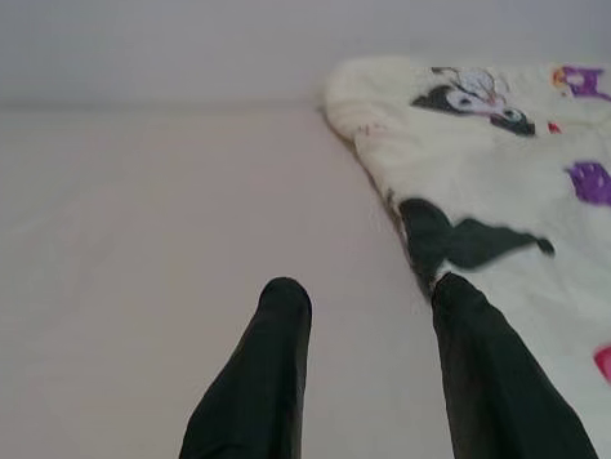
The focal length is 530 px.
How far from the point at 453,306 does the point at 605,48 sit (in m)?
1.01

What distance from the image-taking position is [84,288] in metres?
0.48

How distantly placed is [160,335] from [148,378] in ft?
0.14

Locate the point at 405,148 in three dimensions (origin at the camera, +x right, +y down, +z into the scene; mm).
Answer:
(120, -97, 624)

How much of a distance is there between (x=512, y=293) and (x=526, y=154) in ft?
0.88

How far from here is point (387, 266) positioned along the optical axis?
0.50 metres

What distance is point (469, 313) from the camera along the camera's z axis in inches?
3.36

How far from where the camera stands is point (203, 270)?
0.49 meters

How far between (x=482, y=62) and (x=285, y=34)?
0.34 m

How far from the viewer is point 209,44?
855 millimetres

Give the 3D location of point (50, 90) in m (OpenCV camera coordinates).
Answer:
(-0.417, -0.228, 0.876)

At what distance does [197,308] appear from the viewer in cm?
44.9

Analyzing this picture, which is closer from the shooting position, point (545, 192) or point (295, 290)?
point (295, 290)

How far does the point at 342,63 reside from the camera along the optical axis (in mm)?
883

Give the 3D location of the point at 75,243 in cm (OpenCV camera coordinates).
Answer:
(-22.8, 1.3, 53.5)

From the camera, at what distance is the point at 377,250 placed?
0.52 meters

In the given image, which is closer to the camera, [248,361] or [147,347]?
[248,361]

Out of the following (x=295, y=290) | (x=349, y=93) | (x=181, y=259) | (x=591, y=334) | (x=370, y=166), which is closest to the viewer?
(x=295, y=290)

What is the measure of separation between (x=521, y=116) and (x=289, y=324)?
764 millimetres

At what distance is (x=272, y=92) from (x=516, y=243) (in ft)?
1.85

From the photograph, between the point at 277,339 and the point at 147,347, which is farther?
the point at 147,347

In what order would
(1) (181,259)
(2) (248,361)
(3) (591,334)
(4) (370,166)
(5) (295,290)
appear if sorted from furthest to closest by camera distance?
(4) (370,166) → (1) (181,259) → (3) (591,334) → (5) (295,290) → (2) (248,361)

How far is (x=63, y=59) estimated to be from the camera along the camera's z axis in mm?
855
